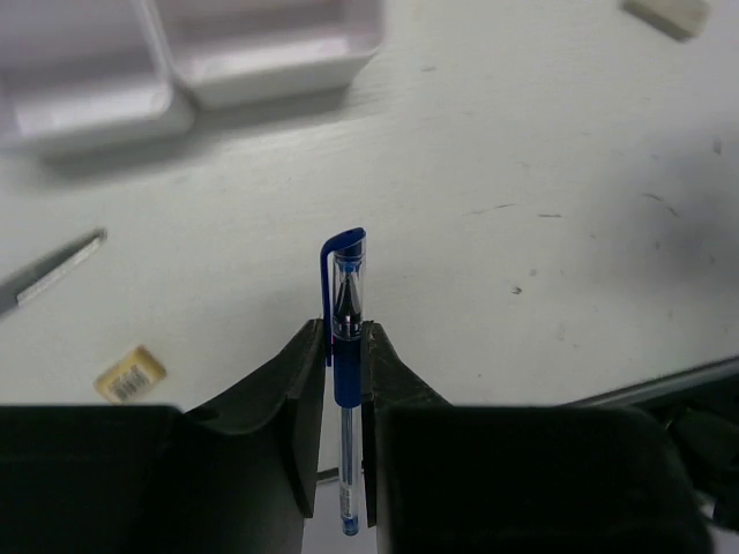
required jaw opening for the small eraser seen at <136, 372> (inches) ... 0.9
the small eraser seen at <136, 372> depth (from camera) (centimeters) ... 26.4
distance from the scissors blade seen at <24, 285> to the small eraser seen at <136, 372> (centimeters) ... 7.8
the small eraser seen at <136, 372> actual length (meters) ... 0.035
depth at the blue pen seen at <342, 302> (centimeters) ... 13.4
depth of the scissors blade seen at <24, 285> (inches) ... 10.0
